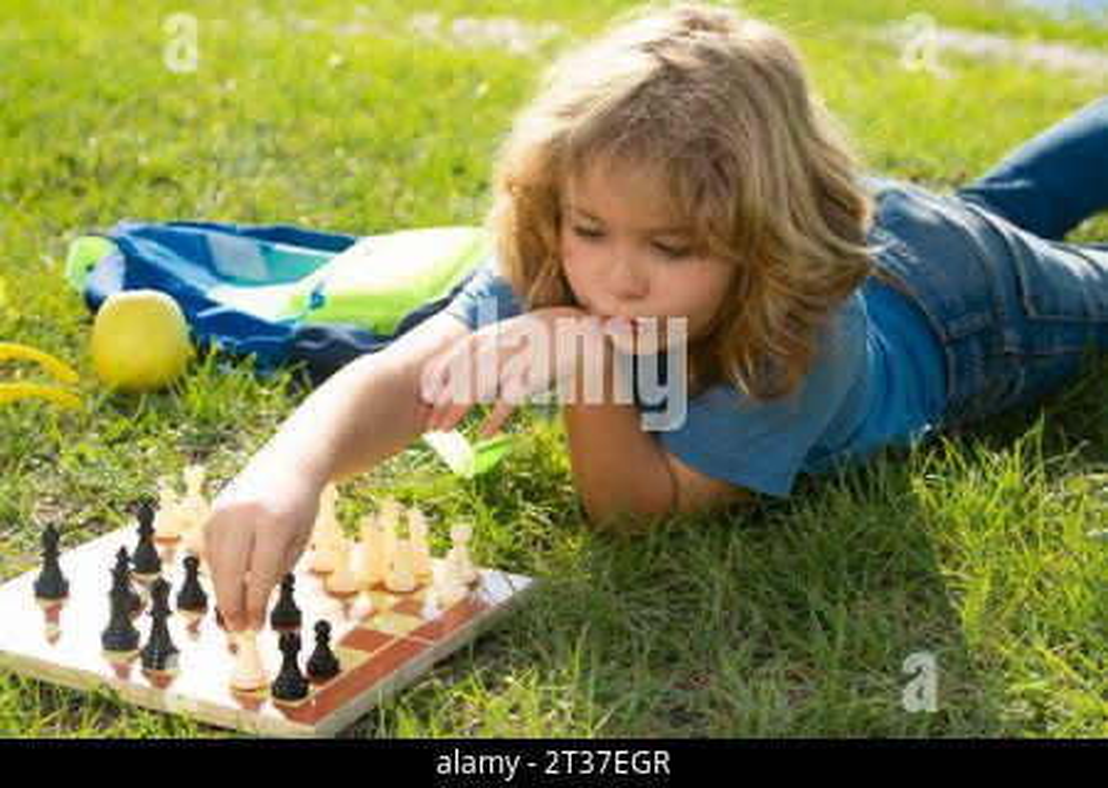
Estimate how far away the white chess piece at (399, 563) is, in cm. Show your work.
Opposite edges: (401, 539), (400, 593)
True span ≈ 6.9 cm
Span in the image = √((401 - 400)² + (593 - 539)²) = 54 px
Focal length ≈ 1630 px
Distance = focal length × true span / span in the image = 1630 × 6.9 / 54 = 208.3 cm
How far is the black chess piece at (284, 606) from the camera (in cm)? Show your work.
Opposite edges: (286, 574), (296, 629)
True span ≈ 6.7 cm
Span in the image = √((296 - 286)² + (629 - 574)²) = 56 px
Distance = focal length × true span / span in the image = 1630 × 6.7 / 56 = 195.0 cm
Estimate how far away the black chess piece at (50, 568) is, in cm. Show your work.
Opposite edges: (51, 523), (51, 602)
True span ≈ 9.9 cm
Span in the image = 602 - 523 = 79 px
Distance = focal length × true span / span in the image = 1630 × 9.9 / 79 = 204.3 cm
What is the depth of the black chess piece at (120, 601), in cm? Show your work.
Opposite edges: (120, 547), (120, 655)
True span ≈ 12.4 cm
Span in the image = 655 - 547 = 108 px
Distance = focal length × true span / span in the image = 1630 × 12.4 / 108 = 187.1 cm
